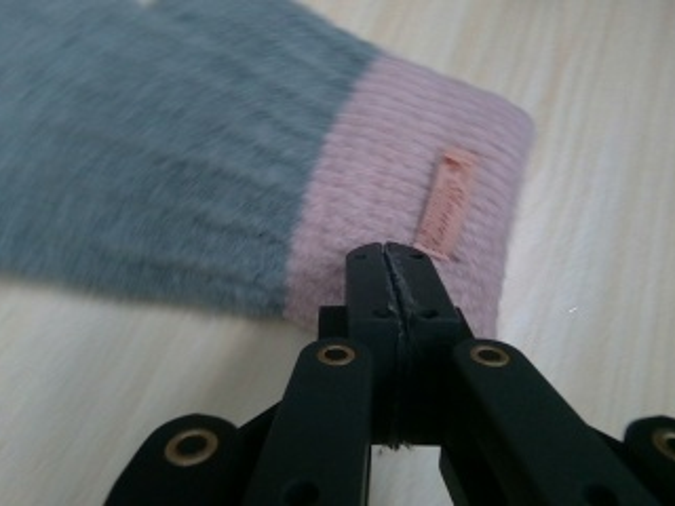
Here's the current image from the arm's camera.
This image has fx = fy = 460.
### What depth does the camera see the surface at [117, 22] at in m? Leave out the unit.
0.137

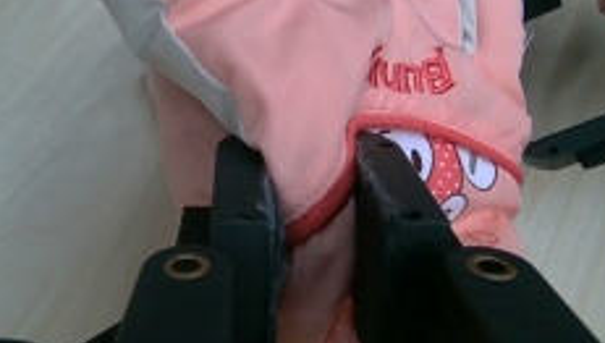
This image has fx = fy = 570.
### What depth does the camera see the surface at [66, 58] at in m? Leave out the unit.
0.229

